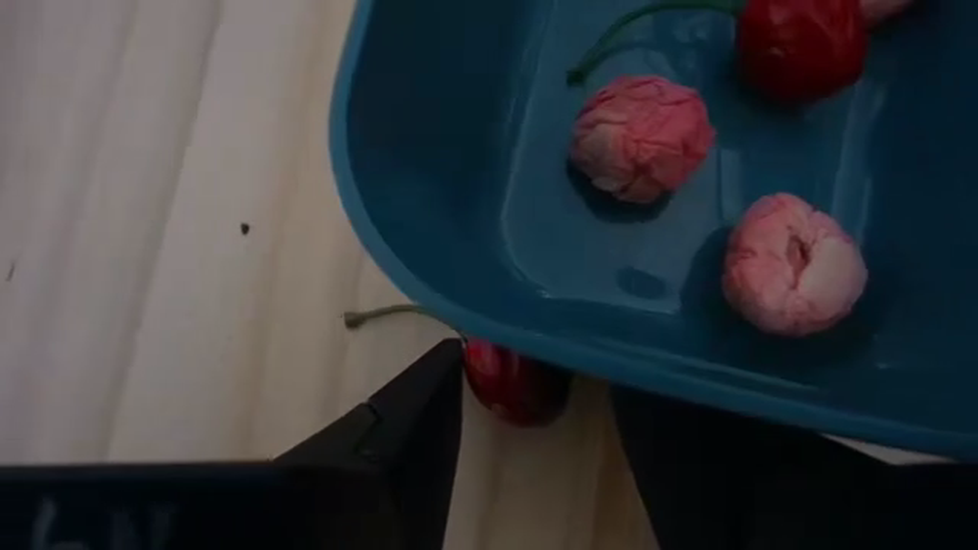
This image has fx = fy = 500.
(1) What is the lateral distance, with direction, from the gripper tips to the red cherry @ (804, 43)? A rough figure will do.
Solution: 5 centimeters right
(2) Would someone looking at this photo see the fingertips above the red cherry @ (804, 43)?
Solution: no
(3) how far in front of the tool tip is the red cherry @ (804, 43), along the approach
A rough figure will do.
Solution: 1 centimeter
